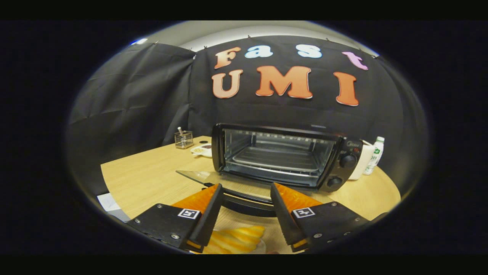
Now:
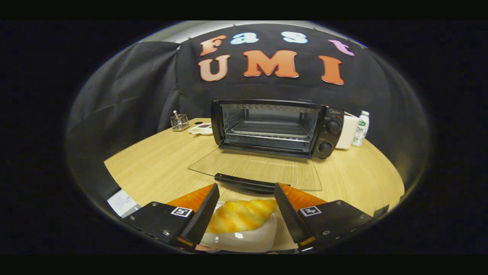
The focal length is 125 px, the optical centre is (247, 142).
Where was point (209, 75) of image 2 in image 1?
[221, 91]
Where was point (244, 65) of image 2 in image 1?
[257, 83]
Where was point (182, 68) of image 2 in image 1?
[194, 81]
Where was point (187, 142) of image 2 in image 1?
[187, 162]
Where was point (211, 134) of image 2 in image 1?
[212, 158]
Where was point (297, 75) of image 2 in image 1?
[311, 95]
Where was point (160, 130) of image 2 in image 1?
[165, 143]
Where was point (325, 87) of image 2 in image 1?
[339, 109]
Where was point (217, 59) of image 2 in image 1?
[230, 73]
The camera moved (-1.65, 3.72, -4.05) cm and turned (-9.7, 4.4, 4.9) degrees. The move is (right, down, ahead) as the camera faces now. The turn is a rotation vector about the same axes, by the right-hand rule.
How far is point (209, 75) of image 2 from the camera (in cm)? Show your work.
In image 1: (221, 91)
Lens distortion: too large to triangulate
Depth ≈ 87.8 cm
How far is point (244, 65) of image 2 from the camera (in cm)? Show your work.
In image 1: (257, 83)
Lens distortion: too large to triangulate
Depth ≈ 75.0 cm
